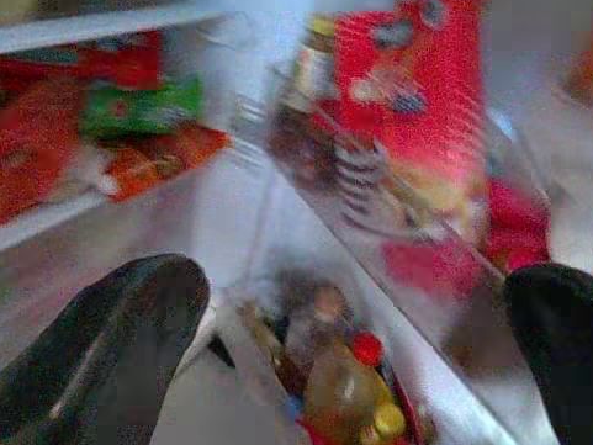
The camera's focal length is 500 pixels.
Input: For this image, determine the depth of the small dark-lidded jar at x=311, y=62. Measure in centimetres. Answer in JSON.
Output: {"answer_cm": 59.0}
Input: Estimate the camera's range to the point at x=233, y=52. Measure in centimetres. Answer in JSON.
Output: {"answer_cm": 65.3}
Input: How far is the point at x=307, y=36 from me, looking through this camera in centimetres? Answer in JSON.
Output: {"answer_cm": 58.4}
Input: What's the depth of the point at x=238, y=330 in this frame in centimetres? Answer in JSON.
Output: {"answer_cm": 86.1}
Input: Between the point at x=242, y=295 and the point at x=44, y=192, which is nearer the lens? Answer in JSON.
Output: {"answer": "point at x=44, y=192"}
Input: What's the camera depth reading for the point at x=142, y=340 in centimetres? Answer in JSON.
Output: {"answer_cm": 7.9}
